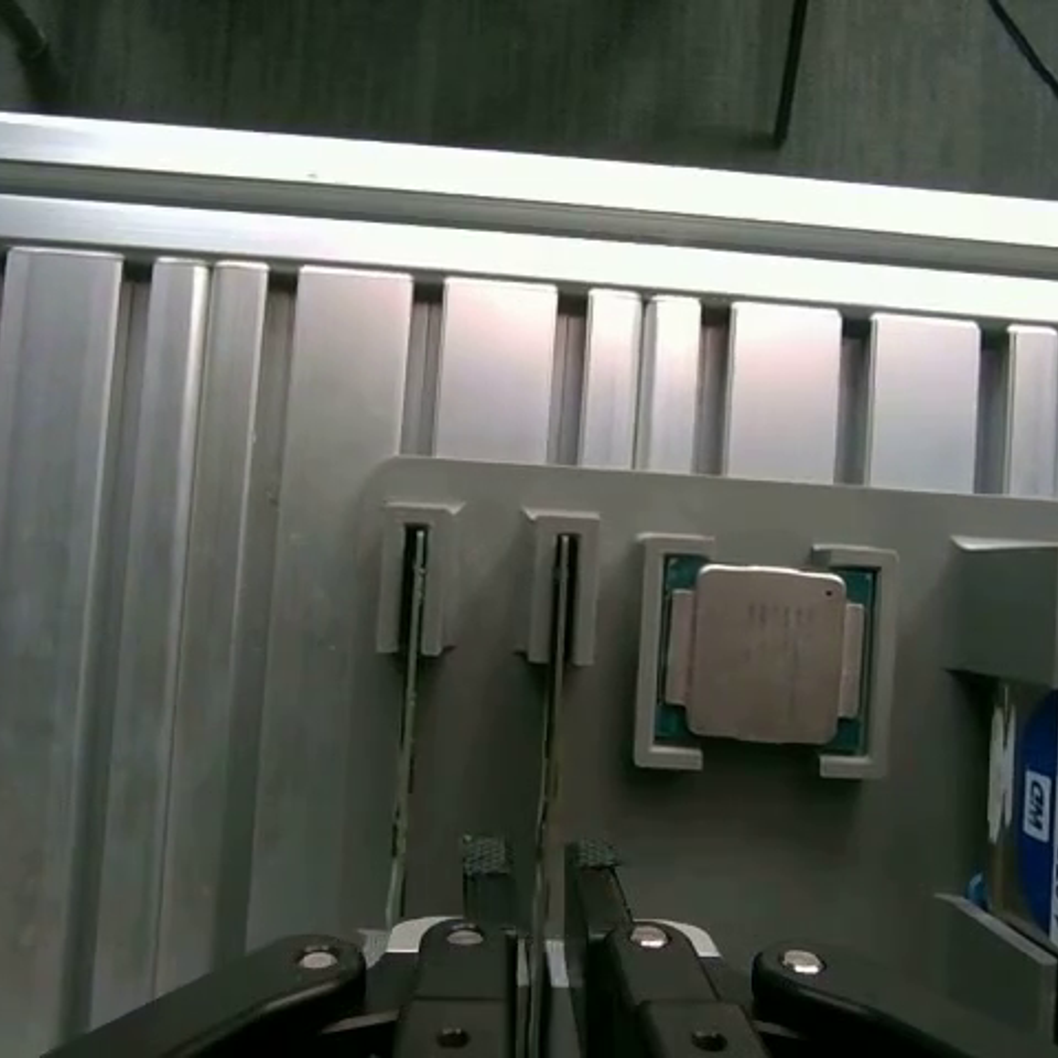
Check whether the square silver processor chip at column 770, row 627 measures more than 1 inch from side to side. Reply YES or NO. YES
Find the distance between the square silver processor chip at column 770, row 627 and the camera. 8.5 inches
